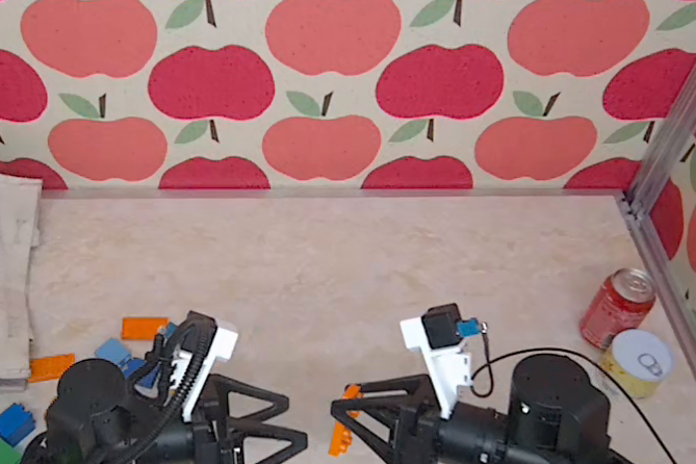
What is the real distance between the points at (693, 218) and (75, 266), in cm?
93.7
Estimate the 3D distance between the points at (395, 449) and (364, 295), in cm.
46.4
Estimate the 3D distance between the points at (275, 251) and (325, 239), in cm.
8.2
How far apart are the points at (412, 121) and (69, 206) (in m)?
0.562
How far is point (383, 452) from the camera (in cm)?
67.9
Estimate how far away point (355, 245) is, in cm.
118.1
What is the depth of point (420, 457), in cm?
64.3
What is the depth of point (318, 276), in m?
1.140
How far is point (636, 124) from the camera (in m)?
1.168
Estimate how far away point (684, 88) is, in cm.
111.2
